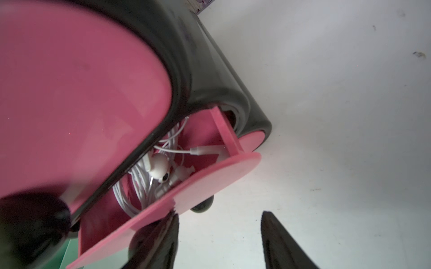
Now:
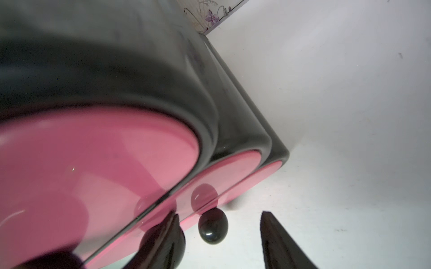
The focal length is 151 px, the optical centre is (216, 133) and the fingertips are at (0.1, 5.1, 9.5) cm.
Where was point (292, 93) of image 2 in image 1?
[276, 69]
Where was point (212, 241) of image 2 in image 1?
[198, 209]
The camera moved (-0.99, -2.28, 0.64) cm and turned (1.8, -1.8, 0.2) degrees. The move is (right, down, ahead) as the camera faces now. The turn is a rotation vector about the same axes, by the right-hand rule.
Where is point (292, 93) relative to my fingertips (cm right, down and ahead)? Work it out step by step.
Same point in image 1: (276, 69)
Lens distortion: small
Corrected for the turn = (276, 69) rotated by (-1.8, 1.8, -0.2) degrees = (281, 74)
Shift in y = 74 − 93 = -19 px
Pixels from centre = 74 − 133 = -59 px
Depth = (focal length × move down − pixels from centre × move ahead) ÷ shift = (151 × (-2.28) − (-59) × 0.64) ÷ (-19) = (-344.28 − (-37.76)) ÷ (-19) = -306.52 ÷ (-19) = 16.1 cm
Right of the camera ≈ 8.1 cm
Down from the camera ≈ -4.0 cm
From the fingertips = (right, down, depth) − fingertips = (8.1, -4.0, 16.1) − (0.1, 5.1, 9.5) = (8.0, -9.1, 6.6) cm
If I closed now, would that point be between the fingertips? no
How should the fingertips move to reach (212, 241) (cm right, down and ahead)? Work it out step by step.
Same point in image 1: (198, 209)
Lens distortion: small
Corrected for the turn = (198, 209) rotated by (-1.8, 1.8, -0.2) degrees = (203, 215)
Shift in y = 215 − 241 = -26 px
Pixels from centre = 215 − 133 = 82 px
Depth = (focal length × move down − pixels from centre × move ahead) ÷ shift = (151 × (-2.28) − 82 × 0.64) ÷ (-26) = (-344.28 − 52.48) ÷ (-26) = -396.76 ÷ (-26) = 15.3 cm
Right of the camera ≈ -0.4 cm
Down from the camera ≈ 10.2 cm
From the fingertips = (right, down, depth) − fingertips = (-0.4, 10.2, 15.3) − (0.1, 5.1, 9.5) = (-0.5, 5.1, 5.8) cm
If I closed now, would that point be between the fingertips? no
